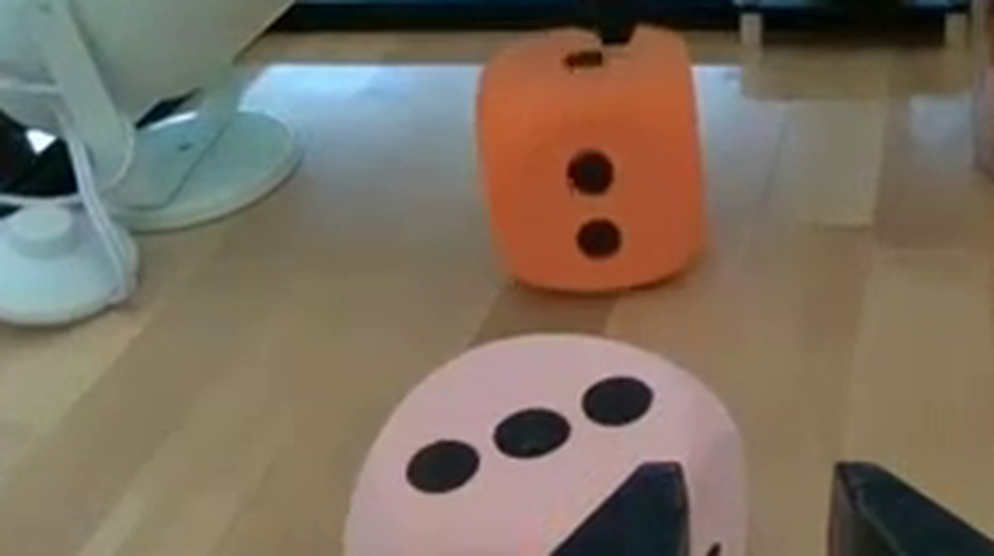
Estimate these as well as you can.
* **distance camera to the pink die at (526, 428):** 267mm
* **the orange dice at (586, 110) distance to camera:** 414mm
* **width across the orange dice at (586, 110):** 83mm
